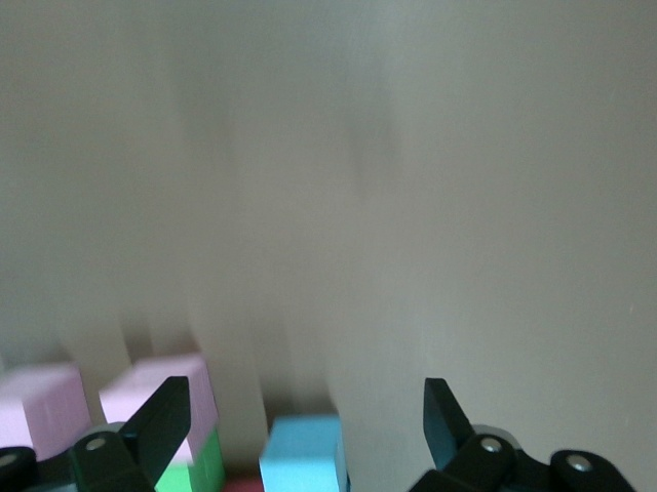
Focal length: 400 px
From the camera, how far is the point at (267, 403)?
I'd say 35.7 cm.

How far is the point at (343, 46) from where the picture was taken?
About 30.5 cm.

How far away from the viewer does the point at (193, 162) sit?
About 32.7 cm.

what depth is the point at (25, 308) at
I'd estimate 35.8 cm.

Range to the point at (126, 67)?
The point at (126, 67) sits about 31.8 cm away.

